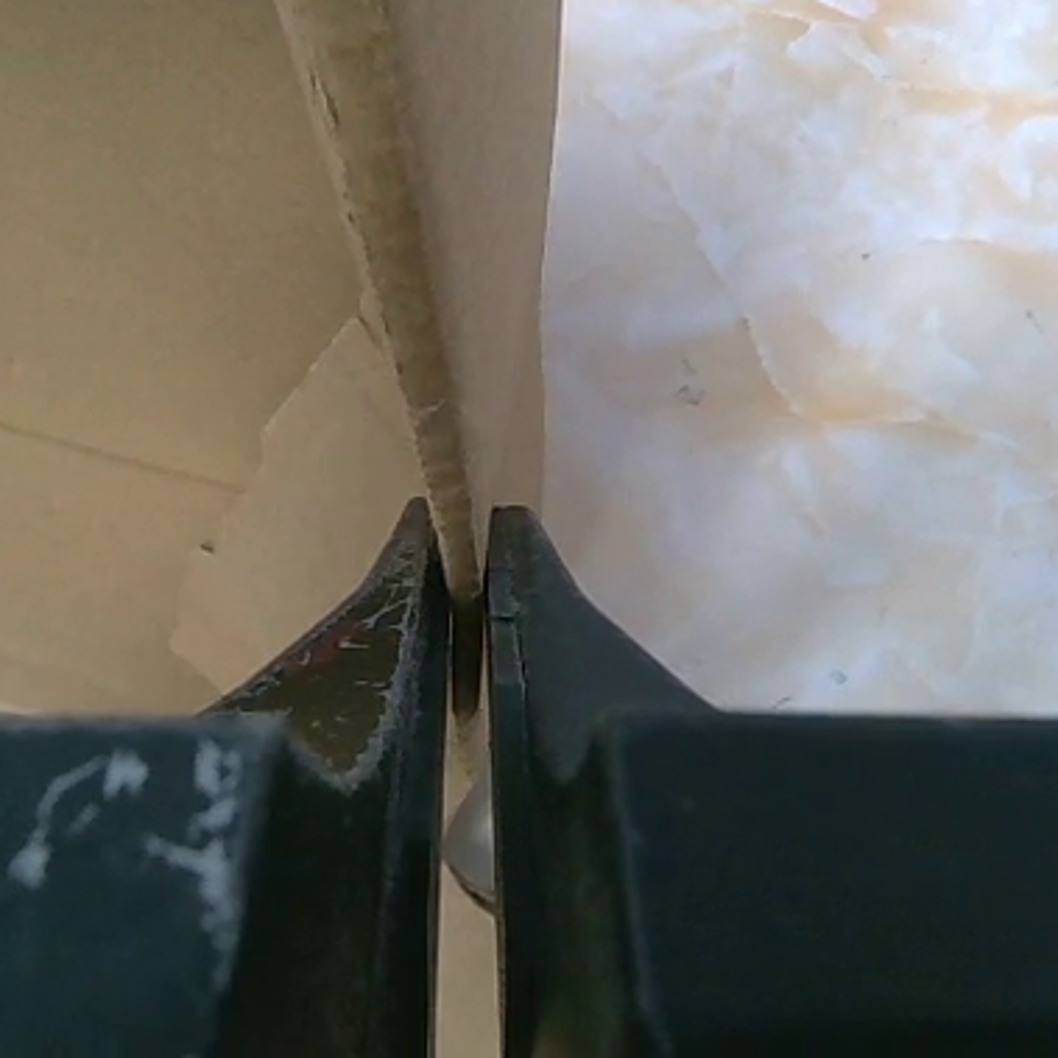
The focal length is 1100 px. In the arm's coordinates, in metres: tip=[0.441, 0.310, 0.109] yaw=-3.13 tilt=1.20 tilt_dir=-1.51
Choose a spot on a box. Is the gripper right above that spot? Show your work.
Box: pixel (82, 79)
Spot straight below the gripper: (522, 621)
Gap right in the picture ≈ -0.053 m
Gap up in the picture ≈ 0.064 m
Picture right, in the arm's axes = (cos(yaw), sin(yaw)) = (cos(-3.13), sin(-3.13)) = (-1.000, -0.012)
Picture up, in the arm's axes = (-sin(yaw), cos(yaw)) = (0.012, -1.000)
Move = gap right × picture right + gap up × picture up = -0.053 × (-1.000, -0.012) + 0.064 × (0.012, -1.000) = (0.054, -0.063) m
Target = tip + move = (0.441, 0.310) + (0.054, -0.063) = (0.495, 0.247) m
Length of the move = √(0.054² + (-0.063)²) = 0.083 m
Lined up (within 0.02 m)? 0.083 ≥ 0.02, so no
